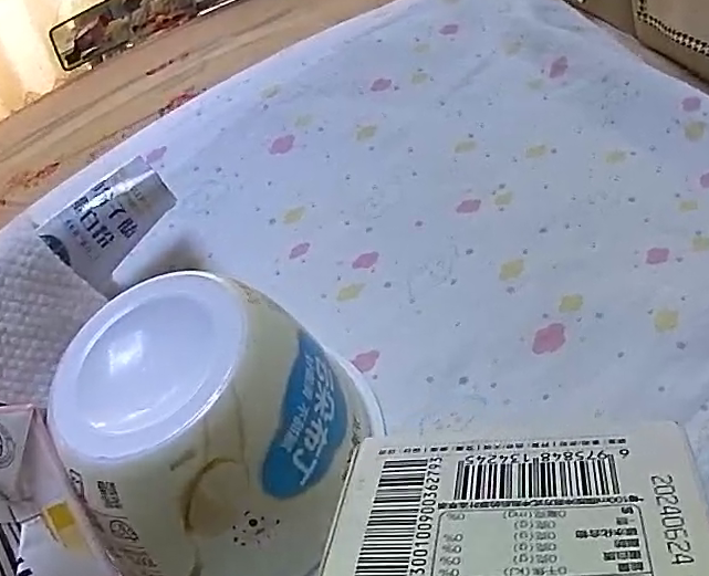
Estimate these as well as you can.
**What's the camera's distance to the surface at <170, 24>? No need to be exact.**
Roughly 218 cm from the viewpoint.

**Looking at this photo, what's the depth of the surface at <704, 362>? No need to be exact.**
17 cm or so.

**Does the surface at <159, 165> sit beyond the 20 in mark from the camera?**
nope

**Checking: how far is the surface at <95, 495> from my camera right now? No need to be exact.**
Maybe 14 cm.

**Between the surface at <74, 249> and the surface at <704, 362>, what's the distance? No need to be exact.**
Straight line: 21 cm.

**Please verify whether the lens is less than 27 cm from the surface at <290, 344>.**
yep

